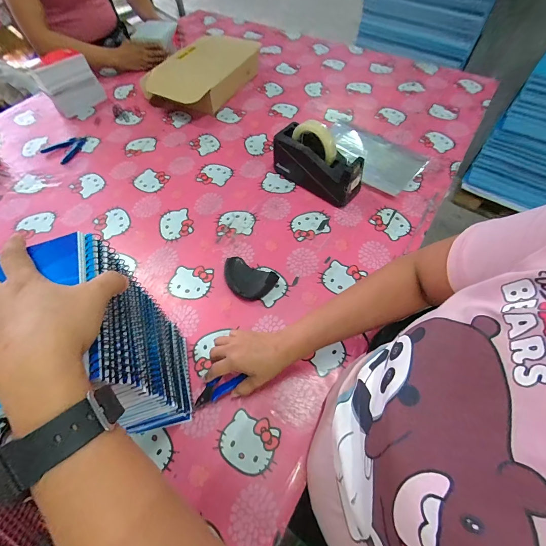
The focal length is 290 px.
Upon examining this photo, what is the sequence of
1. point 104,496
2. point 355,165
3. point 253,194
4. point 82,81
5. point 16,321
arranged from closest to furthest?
point 104,496
point 16,321
point 355,165
point 253,194
point 82,81

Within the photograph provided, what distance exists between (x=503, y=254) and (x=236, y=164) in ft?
2.006

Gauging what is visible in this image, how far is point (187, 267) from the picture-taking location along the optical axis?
0.578 m

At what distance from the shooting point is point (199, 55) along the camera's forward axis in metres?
0.915

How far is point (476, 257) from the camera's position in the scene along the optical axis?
288mm

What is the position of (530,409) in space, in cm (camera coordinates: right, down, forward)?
(15.1, 8.0, 17.1)

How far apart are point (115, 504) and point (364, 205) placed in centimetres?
63.6

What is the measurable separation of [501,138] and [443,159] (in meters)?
1.113

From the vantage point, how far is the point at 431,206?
65.1cm

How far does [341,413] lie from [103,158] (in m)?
0.805

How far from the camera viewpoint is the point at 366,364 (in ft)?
1.165

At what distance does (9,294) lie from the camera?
19.7 cm

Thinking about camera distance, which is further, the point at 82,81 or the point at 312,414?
the point at 82,81

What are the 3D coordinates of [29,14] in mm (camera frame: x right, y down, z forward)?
(-680, -722, 814)

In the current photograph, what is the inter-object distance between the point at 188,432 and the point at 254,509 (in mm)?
134

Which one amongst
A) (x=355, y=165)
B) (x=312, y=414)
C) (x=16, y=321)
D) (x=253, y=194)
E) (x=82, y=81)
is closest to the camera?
(x=16, y=321)

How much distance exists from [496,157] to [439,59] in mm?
585

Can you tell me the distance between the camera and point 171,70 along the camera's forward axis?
80.8 cm

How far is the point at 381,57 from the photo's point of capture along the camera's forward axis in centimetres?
102.9

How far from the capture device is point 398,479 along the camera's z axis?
0.193 meters

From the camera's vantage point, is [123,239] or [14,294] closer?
[14,294]

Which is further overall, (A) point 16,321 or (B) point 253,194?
(B) point 253,194

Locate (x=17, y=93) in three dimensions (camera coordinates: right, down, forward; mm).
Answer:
(-1576, -1109, 1793)
